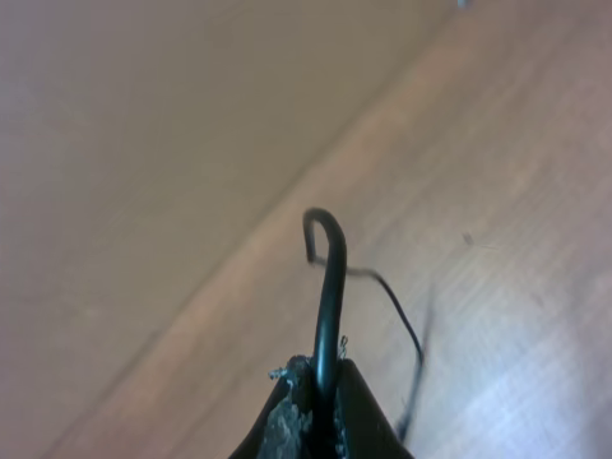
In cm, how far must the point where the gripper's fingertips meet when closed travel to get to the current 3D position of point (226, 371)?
49.5

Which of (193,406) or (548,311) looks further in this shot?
(193,406)

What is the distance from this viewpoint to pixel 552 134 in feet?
1.430

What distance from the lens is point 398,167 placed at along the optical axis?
0.530m

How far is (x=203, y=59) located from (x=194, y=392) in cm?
42.2

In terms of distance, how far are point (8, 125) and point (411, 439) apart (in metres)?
0.484

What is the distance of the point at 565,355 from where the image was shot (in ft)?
1.161

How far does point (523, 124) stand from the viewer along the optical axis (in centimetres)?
45.8

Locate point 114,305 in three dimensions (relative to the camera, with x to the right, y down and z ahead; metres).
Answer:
(-0.259, 0.103, 0.575)

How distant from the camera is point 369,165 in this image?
557 mm

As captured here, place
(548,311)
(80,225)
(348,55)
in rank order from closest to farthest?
1. (548,311)
2. (80,225)
3. (348,55)

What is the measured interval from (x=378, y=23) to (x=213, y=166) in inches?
11.13

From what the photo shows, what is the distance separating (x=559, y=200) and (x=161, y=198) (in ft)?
1.481

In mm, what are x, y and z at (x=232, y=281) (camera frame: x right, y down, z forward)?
(-105, 75, 609)

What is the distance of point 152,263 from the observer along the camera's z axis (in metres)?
0.568

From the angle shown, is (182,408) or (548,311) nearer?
(548,311)

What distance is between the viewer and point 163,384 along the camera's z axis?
603mm

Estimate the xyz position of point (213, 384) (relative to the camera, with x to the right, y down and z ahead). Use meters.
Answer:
(-0.121, 0.205, 0.556)

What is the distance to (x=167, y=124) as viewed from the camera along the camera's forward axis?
0.472m

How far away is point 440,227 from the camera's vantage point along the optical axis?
46.6 centimetres

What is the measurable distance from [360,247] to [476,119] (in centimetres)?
21.4

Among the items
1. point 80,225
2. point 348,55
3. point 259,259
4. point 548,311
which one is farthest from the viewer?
point 259,259

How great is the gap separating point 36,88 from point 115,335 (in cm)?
35.5

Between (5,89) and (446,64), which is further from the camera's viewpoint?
(446,64)

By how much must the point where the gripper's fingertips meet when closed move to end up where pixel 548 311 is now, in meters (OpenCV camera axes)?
(0.223, 0.043, 0.279)

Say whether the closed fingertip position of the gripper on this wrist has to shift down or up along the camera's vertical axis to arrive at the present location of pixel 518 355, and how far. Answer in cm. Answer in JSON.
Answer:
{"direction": "down", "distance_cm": 8.3}

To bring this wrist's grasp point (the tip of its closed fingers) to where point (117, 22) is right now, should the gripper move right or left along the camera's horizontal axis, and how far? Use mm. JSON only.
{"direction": "left", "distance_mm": 180}
